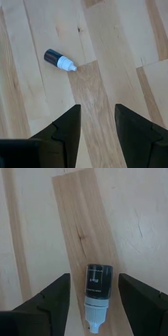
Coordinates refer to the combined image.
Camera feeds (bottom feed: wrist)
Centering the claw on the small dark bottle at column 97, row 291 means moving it 0.1 centimetres to the right and 0.6 centimetres down.
